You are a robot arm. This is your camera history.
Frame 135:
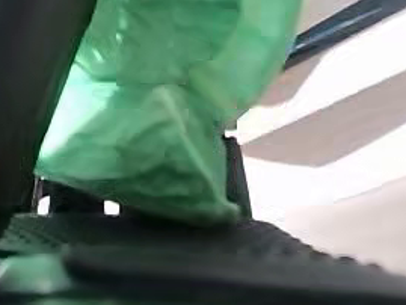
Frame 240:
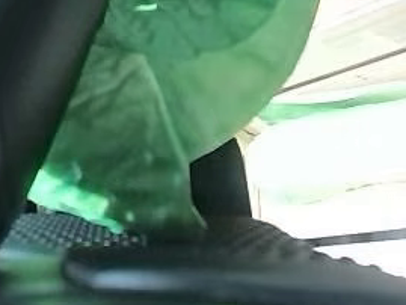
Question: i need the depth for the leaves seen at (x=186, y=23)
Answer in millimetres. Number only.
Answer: 89

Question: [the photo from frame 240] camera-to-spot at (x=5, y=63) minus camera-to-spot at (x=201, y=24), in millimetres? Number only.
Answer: -43

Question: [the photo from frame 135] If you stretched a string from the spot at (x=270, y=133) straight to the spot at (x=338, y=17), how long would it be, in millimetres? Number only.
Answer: 55

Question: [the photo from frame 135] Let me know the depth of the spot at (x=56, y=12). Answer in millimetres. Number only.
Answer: 58

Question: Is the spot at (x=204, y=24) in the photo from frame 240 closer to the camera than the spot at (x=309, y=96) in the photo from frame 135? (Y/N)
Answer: Y

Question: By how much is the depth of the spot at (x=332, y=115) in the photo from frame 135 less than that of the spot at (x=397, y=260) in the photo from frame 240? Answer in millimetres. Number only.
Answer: 259

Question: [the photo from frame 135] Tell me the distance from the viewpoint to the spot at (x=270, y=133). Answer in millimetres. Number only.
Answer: 208

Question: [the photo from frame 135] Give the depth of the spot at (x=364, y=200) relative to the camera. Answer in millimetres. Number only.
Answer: 209

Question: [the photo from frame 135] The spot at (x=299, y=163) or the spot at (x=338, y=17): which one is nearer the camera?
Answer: spot at (x=338, y=17)

